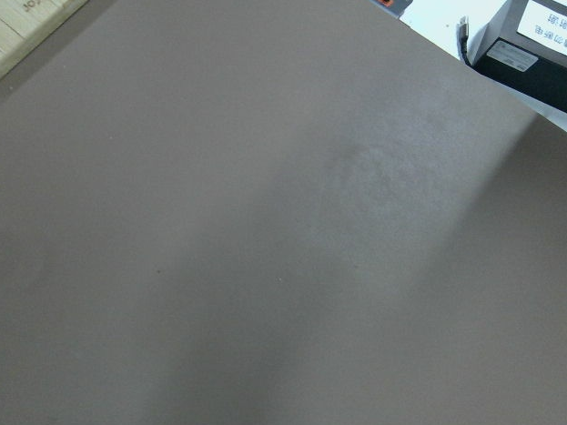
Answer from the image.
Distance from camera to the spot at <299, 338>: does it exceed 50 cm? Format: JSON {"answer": false}
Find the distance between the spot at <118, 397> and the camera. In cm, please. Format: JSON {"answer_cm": 34.4}
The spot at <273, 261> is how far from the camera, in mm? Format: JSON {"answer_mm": 374}
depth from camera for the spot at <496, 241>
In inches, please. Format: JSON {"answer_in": 15.3}
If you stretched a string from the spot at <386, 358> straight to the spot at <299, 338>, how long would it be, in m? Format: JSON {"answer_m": 0.076}
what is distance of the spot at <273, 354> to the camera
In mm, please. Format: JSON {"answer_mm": 357}
